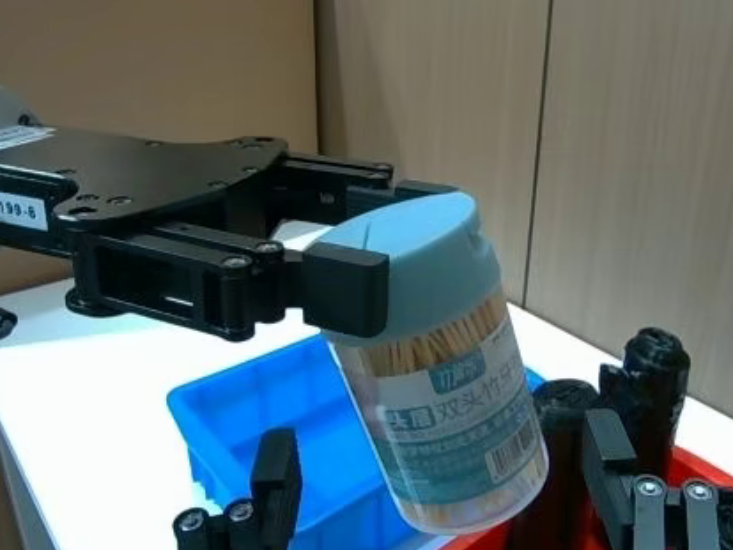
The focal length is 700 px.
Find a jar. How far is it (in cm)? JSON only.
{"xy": [447, 370], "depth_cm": 16.8}
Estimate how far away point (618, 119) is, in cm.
64.2
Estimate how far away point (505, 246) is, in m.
0.79
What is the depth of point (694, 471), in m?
0.46
